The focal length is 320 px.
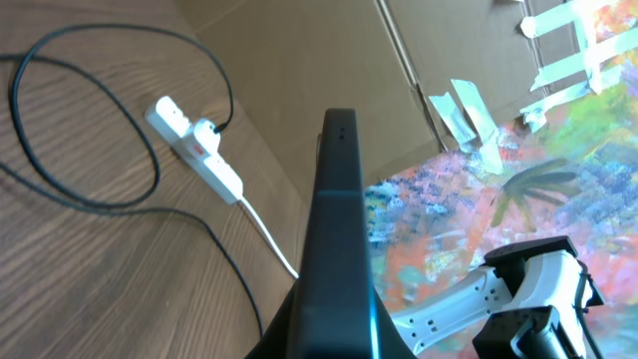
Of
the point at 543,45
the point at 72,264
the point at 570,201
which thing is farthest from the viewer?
the point at 570,201

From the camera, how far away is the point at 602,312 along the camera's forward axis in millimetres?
1268

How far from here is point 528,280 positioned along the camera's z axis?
0.369 m

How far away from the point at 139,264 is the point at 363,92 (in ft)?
2.289

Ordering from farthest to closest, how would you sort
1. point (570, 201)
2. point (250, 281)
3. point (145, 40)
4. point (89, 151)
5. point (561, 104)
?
1. point (570, 201)
2. point (561, 104)
3. point (145, 40)
4. point (250, 281)
5. point (89, 151)

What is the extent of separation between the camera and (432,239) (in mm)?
1108

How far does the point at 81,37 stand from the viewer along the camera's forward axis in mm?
422

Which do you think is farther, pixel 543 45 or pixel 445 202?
pixel 445 202

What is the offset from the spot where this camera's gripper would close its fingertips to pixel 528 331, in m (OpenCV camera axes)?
(0.175, 0.092, 0.171)

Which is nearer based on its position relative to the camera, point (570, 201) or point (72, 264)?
point (72, 264)

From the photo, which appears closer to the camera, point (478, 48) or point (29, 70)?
point (29, 70)

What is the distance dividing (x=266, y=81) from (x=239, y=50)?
0.329ft

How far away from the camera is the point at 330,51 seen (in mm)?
829

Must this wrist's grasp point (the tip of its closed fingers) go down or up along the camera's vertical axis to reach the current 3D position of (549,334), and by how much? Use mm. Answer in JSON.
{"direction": "down", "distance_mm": 92}

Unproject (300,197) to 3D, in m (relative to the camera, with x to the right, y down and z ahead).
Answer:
(-0.061, 0.054, 1.008)

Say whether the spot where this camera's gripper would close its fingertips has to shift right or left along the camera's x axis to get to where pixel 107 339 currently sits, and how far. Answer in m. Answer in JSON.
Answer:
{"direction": "left", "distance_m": 0.186}

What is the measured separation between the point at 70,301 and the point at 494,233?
1.159 metres

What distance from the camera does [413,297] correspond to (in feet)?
3.987

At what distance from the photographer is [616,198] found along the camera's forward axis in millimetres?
1044

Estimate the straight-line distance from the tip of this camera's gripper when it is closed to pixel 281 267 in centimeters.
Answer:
58.8

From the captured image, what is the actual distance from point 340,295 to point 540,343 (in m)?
0.281

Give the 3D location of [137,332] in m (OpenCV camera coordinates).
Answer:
(-0.177, 0.147, 0.311)

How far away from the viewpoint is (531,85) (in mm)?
878

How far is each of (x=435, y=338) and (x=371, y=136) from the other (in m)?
0.594

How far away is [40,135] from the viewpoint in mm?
309

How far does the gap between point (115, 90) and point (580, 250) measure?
56.86 inches

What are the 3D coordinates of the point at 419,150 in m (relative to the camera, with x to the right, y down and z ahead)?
(0.292, -0.090, 0.954)
